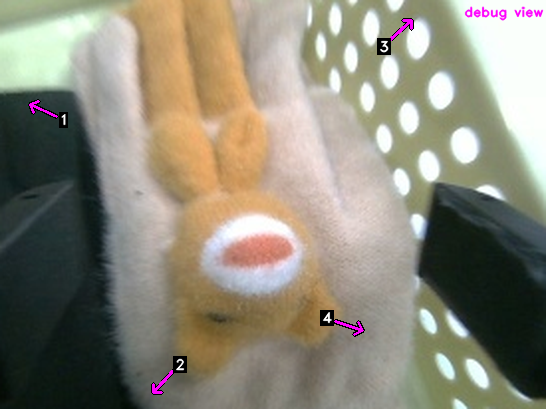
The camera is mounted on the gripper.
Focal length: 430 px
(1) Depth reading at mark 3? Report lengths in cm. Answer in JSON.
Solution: {"value_cm": 12.8}
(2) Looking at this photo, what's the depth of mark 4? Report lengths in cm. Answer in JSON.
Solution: {"value_cm": 13.0}
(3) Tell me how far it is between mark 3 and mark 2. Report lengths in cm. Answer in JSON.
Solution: {"value_cm": 12.8}
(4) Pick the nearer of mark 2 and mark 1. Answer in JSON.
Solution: {"value": "mark 2"}
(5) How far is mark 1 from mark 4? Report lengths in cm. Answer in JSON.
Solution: {"value_cm": 13.2}
